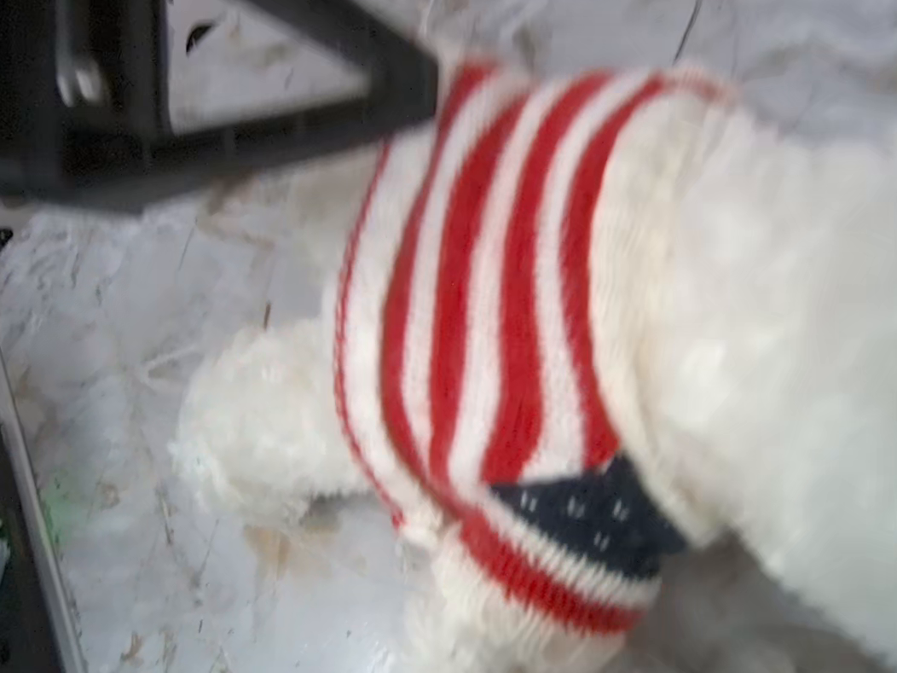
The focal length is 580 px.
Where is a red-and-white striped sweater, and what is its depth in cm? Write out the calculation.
Position in the image: (514, 216)
Opposite edges: (515, 604), (538, 81)
Span in pixels = √((538 - 515)² + (604 - 81)²) = 524 px
Real span ≈ 11.1 cm
Depth = focal length · real span / span in pixels = 580 · 11.1 / 524 = 12.3 cm
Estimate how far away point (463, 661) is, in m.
0.127
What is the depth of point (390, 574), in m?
0.215
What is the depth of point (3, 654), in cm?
26.1
